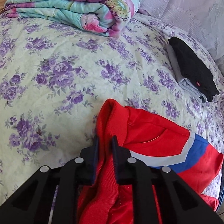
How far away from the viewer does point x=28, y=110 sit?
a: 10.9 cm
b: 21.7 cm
a
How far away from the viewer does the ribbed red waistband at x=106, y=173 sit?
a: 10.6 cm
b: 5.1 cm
a
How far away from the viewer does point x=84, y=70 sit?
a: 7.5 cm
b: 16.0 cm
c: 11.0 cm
b
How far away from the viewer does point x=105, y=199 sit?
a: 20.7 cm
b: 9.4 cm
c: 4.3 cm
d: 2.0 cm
b
